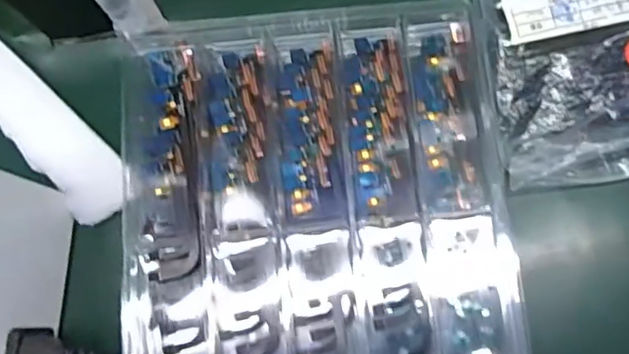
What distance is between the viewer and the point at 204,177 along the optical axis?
351 millimetres

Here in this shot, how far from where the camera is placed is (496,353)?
30.4 centimetres

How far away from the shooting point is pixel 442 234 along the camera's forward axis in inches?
12.63

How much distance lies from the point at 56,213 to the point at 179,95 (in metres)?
0.10

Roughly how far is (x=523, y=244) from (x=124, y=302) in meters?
0.23

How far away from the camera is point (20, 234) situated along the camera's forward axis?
1.108ft

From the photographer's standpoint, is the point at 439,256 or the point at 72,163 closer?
the point at 439,256

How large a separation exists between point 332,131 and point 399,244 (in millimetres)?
81

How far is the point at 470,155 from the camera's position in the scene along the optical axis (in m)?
0.34

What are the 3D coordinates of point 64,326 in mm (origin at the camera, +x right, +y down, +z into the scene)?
(-149, 92, 368)

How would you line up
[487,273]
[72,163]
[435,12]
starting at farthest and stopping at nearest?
[72,163] → [435,12] → [487,273]

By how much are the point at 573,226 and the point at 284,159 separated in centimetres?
18.1

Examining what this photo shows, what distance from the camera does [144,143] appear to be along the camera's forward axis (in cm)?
36.8

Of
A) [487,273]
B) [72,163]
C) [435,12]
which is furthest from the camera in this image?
[72,163]

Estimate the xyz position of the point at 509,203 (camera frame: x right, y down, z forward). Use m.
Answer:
(0.121, 0.016, 0.337)

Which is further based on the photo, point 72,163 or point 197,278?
point 72,163

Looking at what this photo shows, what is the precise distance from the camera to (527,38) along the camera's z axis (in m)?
0.34

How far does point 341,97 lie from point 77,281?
7.88 inches

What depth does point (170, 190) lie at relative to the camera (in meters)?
0.36

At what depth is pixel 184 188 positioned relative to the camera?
13.90 inches

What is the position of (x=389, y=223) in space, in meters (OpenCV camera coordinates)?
(0.045, 0.027, 0.327)

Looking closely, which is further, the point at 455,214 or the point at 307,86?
the point at 307,86

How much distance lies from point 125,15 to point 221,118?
0.286 feet
